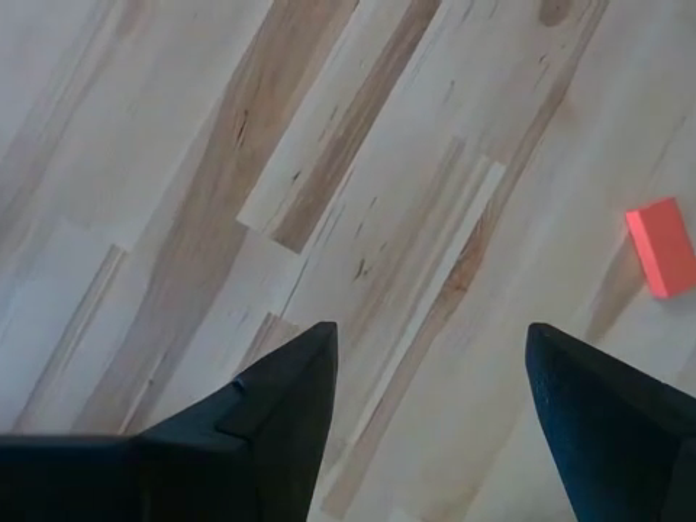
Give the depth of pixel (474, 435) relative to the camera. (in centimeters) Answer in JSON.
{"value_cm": 29.9}

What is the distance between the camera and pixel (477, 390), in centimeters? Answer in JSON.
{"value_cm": 29.8}

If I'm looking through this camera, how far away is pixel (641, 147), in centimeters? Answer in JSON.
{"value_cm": 29.5}

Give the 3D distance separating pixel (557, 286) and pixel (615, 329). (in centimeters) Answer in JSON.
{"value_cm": 5.2}

